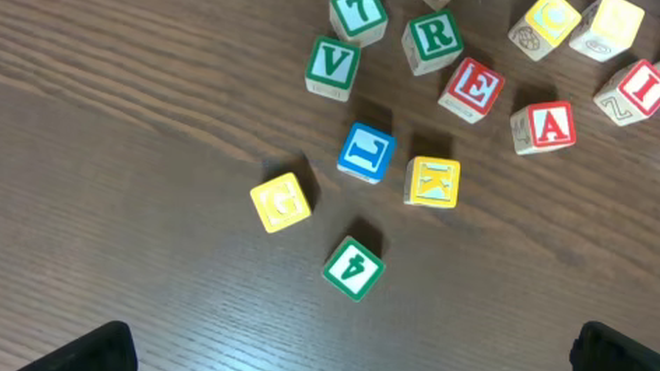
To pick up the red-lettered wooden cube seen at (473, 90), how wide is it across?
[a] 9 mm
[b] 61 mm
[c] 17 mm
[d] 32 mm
[d] 32 mm
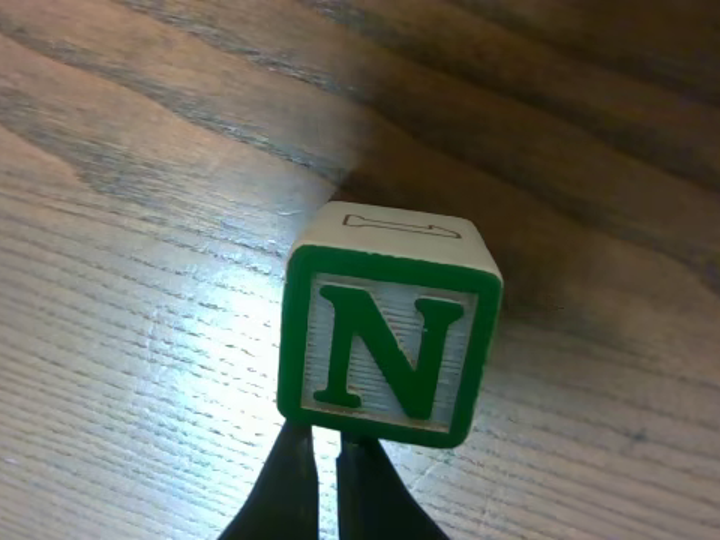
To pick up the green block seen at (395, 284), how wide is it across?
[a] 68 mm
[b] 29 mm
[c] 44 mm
[b] 29 mm
